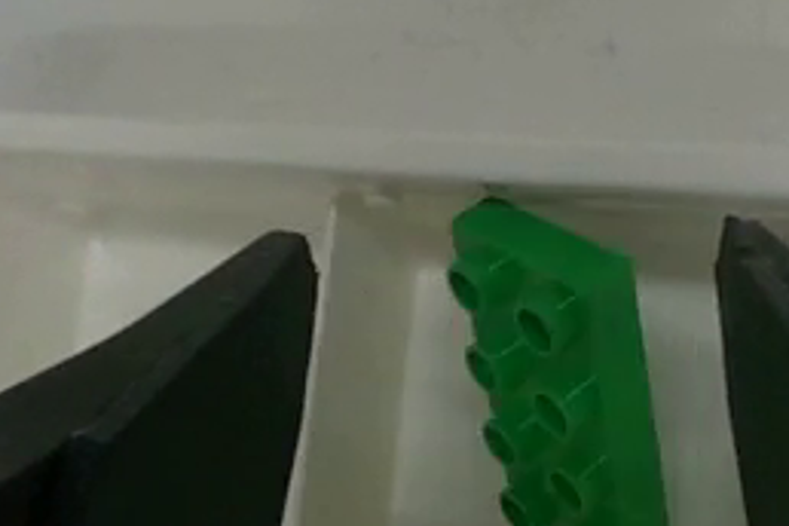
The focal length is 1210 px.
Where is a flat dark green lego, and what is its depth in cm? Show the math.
Position in the image: (558, 389)
Opposite edges: (489, 406), (650, 384)
Apparent span = √((650 - 489)² + (406 - 384)²) = 162 px
Physical span ≈ 2.8 cm
Depth = focal length · physical span / apparent span = 1210 · 2.8 / 162 = 20.9 cm
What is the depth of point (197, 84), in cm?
27.1
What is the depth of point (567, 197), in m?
0.189
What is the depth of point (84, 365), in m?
0.100
